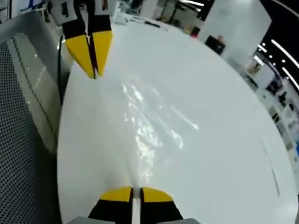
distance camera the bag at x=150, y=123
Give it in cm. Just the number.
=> 21.0
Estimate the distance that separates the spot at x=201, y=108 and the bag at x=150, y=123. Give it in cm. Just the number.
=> 15.3
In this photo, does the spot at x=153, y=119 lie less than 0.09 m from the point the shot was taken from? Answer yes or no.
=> No
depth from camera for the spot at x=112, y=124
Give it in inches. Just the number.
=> 7.2
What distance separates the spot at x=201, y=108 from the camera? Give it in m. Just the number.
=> 0.297
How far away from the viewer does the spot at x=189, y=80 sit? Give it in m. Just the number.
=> 0.374
